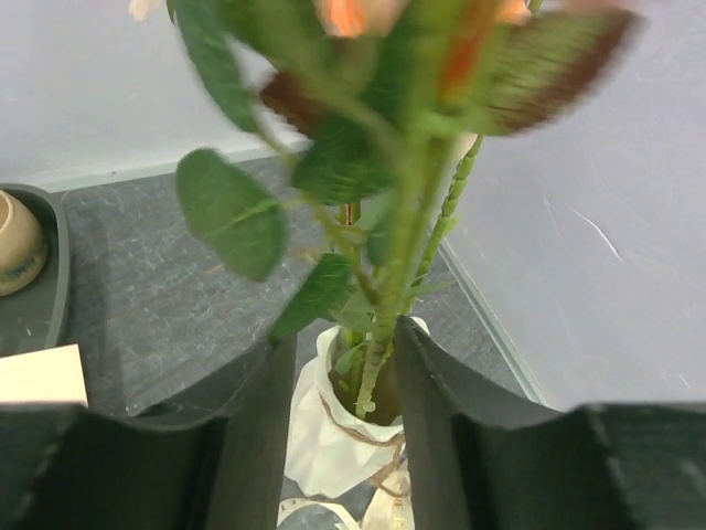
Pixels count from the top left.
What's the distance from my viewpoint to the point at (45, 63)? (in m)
0.430
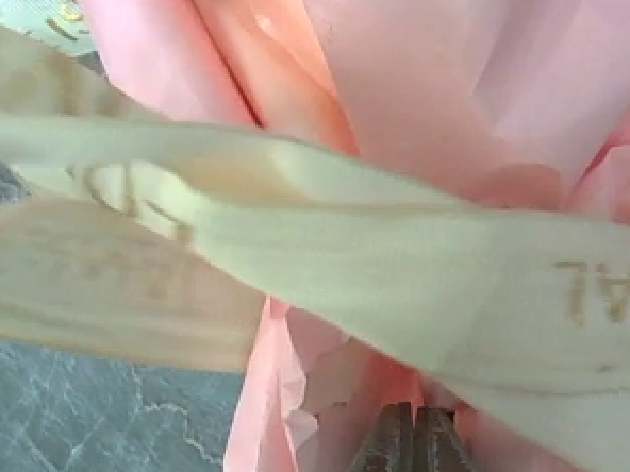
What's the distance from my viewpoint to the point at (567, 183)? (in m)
0.118
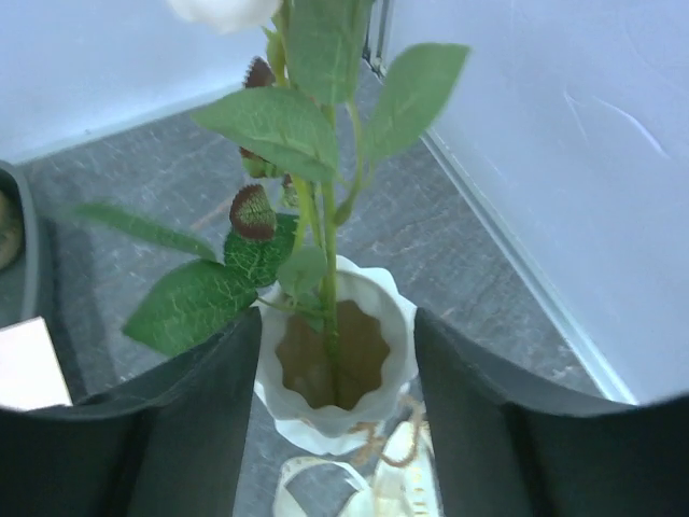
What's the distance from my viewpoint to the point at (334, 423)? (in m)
0.153
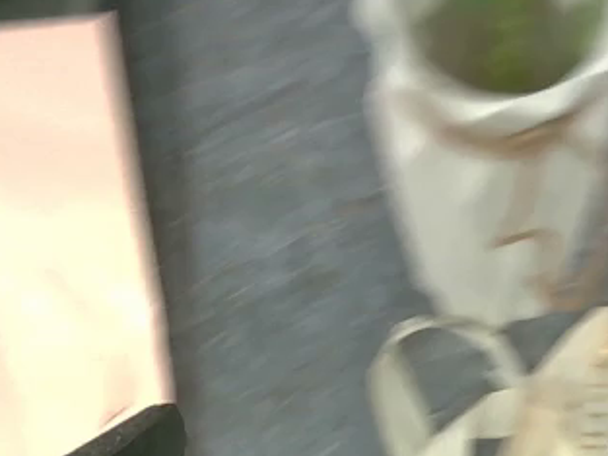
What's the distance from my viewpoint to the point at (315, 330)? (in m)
0.424
